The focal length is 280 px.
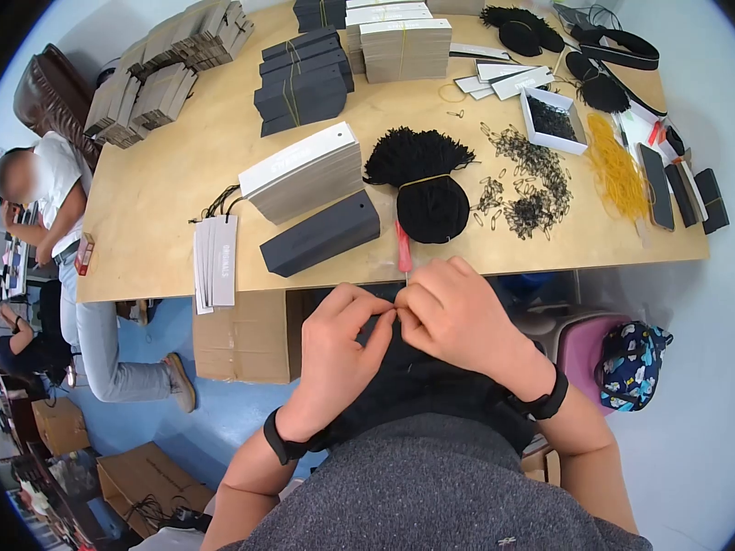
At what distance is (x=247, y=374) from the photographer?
752mm

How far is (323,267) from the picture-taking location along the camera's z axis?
0.339m

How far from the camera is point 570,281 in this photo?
2.936ft

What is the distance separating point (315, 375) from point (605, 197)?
0.464 metres

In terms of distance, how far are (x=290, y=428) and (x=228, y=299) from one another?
0.188m

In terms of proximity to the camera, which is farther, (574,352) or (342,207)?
(574,352)

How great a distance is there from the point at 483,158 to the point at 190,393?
4.717 feet

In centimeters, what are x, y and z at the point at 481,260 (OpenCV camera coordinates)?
(13.5, -1.8, 31.8)

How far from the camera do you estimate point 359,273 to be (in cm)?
33.2

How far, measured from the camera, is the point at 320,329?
0.765 ft

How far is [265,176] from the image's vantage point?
0.261 metres

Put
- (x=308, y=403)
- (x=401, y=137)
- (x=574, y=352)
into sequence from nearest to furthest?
(x=308, y=403), (x=401, y=137), (x=574, y=352)

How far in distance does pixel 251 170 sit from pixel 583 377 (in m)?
0.779

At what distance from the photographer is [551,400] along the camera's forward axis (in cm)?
22.2

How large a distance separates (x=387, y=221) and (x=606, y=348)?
2.035ft

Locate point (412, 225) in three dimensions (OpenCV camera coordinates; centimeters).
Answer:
(4.9, -5.4, 30.2)

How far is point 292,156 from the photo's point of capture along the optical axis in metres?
0.261

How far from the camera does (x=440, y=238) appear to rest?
0.291m

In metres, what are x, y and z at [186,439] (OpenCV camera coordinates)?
(-0.948, 0.828, 1.046)

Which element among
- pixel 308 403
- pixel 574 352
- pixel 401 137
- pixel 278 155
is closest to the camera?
pixel 308 403

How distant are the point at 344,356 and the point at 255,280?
7.34 inches

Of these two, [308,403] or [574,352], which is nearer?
[308,403]

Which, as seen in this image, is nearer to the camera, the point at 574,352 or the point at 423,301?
the point at 423,301
